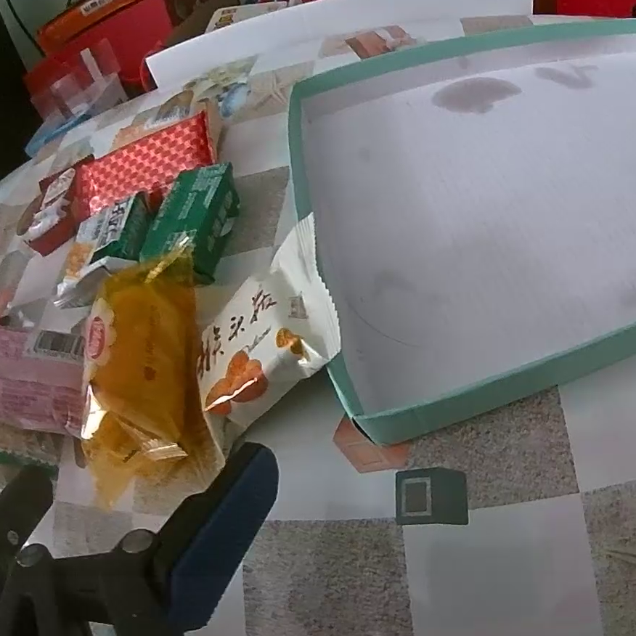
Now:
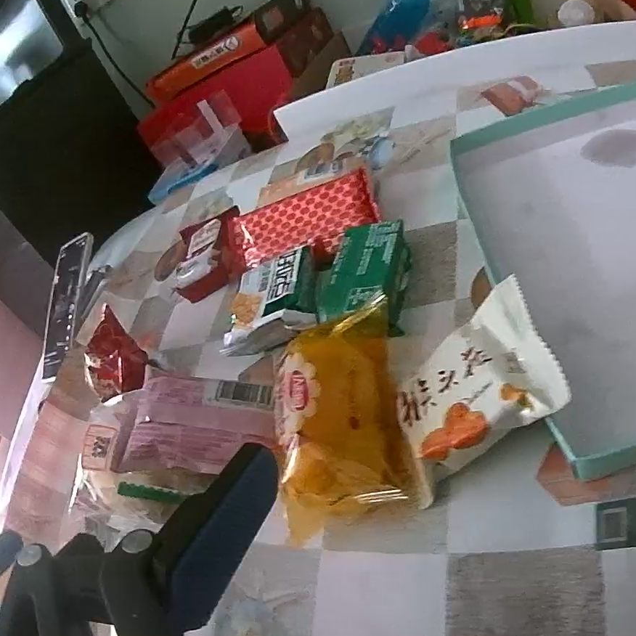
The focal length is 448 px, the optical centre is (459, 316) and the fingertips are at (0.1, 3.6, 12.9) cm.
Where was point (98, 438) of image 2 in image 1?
out of view
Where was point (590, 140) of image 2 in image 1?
[446, 87]
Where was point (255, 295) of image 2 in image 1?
[87, 244]
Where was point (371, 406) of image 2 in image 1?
[172, 358]
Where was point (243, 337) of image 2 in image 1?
[72, 287]
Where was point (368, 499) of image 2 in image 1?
[153, 455]
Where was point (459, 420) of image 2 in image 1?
[240, 369]
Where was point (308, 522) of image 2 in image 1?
[117, 482]
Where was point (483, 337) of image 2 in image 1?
[275, 281]
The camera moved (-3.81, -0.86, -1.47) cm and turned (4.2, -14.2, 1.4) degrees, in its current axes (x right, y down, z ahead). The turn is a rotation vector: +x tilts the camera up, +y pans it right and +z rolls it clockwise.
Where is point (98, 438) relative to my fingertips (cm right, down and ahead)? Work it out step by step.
In image 1: out of view, so can't triangulate
Estimated depth ~ 19.3 cm
Right of the camera ~ -21.3 cm
Down from the camera ~ 7.3 cm
From the fingertips = (right, down, depth) - fingertips = (-21.3, 7.3, 19.3) - (0.1, 3.6, 12.9) = (-21.4, 3.7, 6.4) cm
Is that point where the fingertips would close? no
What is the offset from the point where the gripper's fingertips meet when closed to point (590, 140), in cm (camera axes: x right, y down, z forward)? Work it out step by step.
In image 1: (446, 87)
Lens distortion: too large to triangulate
Estimated depth ~ 29.6 cm
Right of the camera ~ 9.5 cm
Down from the camera ~ -12.7 cm
From the fingertips = (right, down, depth) - fingertips = (9.5, -12.7, 29.6) - (0.1, 3.6, 12.9) = (9.4, -16.3, 16.7) cm
Is that point where the fingertips would close? no
